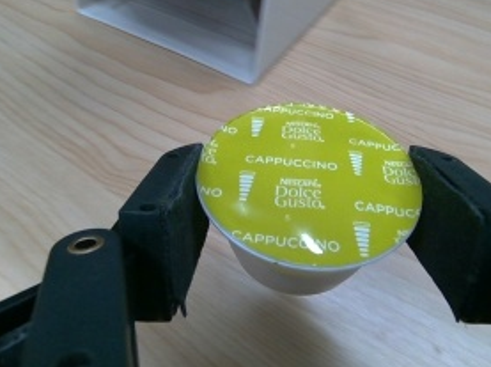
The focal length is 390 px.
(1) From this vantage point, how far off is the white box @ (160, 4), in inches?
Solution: 10.2 inches
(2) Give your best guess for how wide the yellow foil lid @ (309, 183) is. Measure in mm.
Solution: 46 millimetres
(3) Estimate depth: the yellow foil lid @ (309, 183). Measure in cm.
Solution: 7.7 centimetres
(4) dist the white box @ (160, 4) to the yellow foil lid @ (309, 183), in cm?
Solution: 22.8 centimetres
